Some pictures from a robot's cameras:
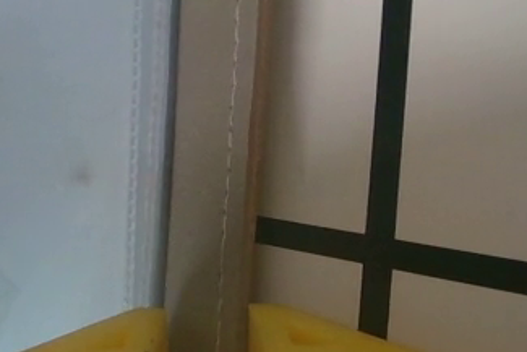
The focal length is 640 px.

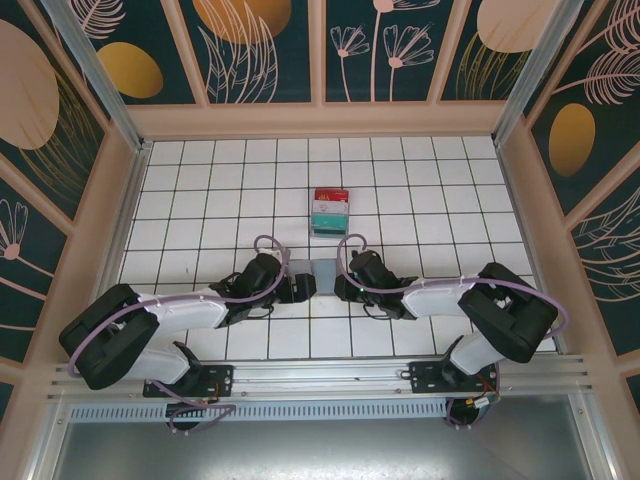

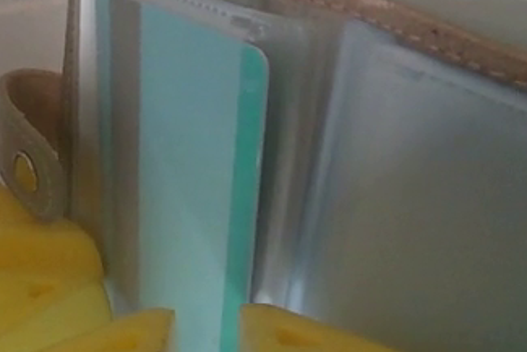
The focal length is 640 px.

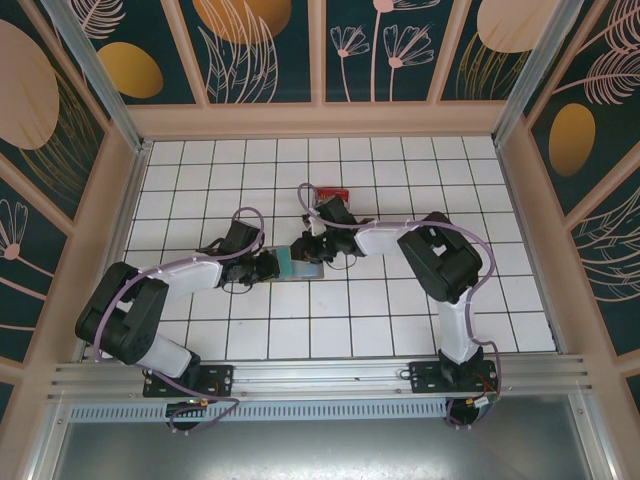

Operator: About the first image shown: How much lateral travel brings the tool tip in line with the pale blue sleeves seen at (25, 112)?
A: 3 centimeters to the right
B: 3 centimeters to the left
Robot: B
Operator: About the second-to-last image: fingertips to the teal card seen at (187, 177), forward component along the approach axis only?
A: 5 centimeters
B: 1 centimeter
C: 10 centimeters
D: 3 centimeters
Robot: D
